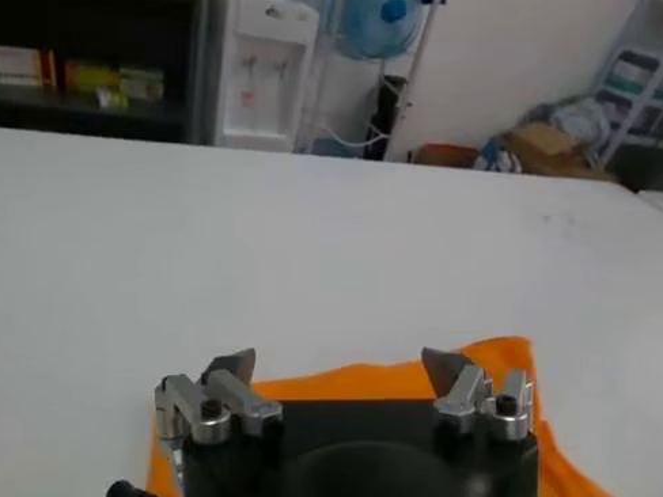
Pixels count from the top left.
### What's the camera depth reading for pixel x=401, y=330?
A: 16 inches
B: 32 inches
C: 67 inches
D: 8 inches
A

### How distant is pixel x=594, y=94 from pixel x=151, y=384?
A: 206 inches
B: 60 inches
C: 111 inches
C

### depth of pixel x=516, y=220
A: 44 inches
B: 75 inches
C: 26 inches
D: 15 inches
C

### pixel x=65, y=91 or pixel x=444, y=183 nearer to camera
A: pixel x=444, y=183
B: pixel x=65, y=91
A

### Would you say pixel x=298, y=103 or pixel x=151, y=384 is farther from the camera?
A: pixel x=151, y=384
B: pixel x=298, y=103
B

